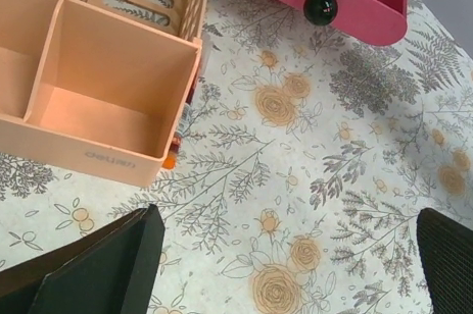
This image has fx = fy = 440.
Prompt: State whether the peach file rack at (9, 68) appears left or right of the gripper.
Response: left

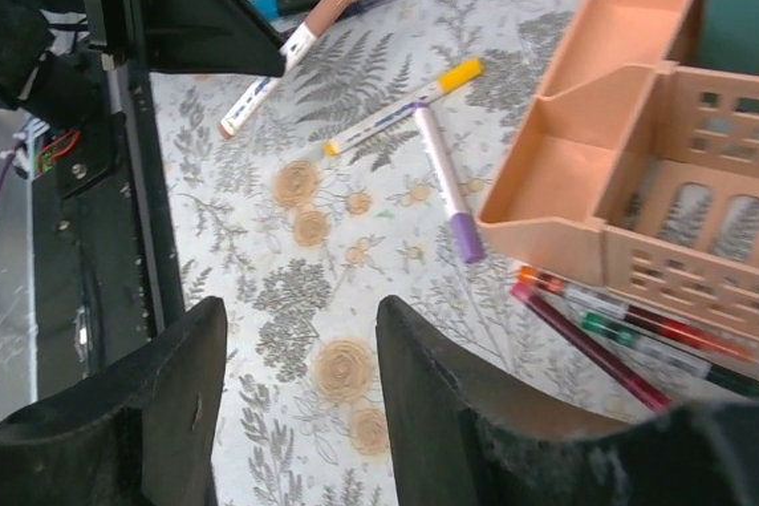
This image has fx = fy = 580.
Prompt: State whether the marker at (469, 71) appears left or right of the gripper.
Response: right

